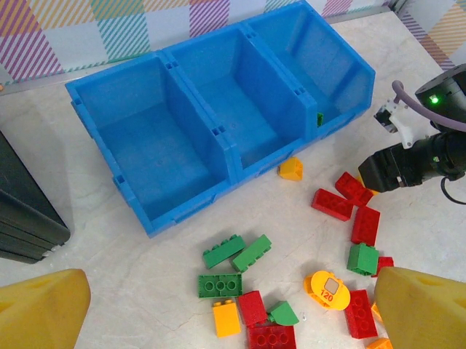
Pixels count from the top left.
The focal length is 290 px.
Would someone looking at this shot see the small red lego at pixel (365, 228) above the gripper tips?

yes

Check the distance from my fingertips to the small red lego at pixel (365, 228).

0.44 m

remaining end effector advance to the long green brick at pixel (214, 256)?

0.25 m

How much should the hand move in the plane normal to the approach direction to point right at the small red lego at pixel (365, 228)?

0.23 m to the right, 0.21 m down

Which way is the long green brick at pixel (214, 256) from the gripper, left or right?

left

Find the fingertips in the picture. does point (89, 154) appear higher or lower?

higher

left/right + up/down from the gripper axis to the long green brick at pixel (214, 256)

0.02 m to the left, 0.21 m down

